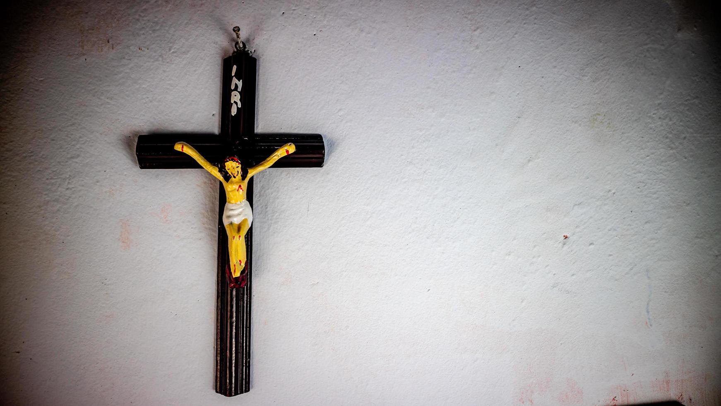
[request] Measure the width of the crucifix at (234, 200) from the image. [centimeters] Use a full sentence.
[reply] The real width of the crucifix at (234, 200) is roughly 15.3 centimeters.
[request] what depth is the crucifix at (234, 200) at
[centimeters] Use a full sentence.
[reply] The range from the camera to the crucifix at (234, 200) is 31.5 centimeters.
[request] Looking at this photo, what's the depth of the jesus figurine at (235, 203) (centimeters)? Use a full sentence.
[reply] The distance between the lens and the jesus figurine at (235, 203) is 31.5 centimeters.
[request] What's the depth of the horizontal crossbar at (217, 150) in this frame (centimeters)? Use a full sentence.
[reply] Seen from the camera, the horizontal crossbar at (217, 150) lies at a depth of 33.9 centimeters.
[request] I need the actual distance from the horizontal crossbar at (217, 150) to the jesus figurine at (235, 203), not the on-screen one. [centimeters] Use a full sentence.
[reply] The distance separating the horizontal crossbar at (217, 150) and the jesus figurine at (235, 203) is roughly 5.4 centimeters.
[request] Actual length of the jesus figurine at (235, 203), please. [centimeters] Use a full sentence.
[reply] The maximum extent of the jesus figurine at (235, 203) is roughly 10.1 centimeters.
